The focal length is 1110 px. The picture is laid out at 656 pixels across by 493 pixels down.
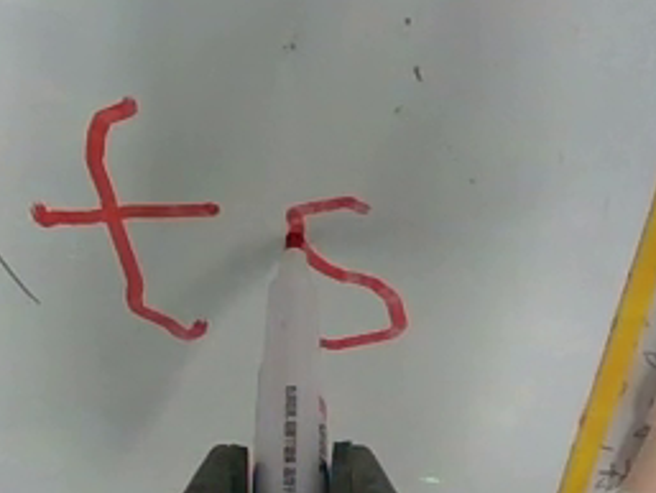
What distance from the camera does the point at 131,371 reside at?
209mm

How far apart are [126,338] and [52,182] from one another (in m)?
0.036

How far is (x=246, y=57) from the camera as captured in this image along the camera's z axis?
0.169 meters

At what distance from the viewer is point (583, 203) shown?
0.189 meters

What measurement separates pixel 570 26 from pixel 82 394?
11.2 centimetres

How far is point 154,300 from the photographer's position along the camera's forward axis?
198 millimetres

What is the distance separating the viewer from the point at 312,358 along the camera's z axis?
14.5cm

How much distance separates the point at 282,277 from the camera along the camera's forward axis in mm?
189

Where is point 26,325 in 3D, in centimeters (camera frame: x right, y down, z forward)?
(-5.5, 1.5, 20.0)

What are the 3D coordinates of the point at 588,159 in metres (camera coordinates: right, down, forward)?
(0.042, -0.014, 0.183)

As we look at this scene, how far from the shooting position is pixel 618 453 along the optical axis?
317mm

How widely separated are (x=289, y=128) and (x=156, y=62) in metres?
0.023

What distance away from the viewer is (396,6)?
0.542ft

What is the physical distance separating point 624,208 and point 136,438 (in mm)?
104

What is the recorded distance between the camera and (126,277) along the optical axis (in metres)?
0.194

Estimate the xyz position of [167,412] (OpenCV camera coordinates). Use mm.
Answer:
(-32, 33, 216)

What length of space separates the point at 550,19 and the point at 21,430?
12.7cm

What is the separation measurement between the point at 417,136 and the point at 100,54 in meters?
0.051
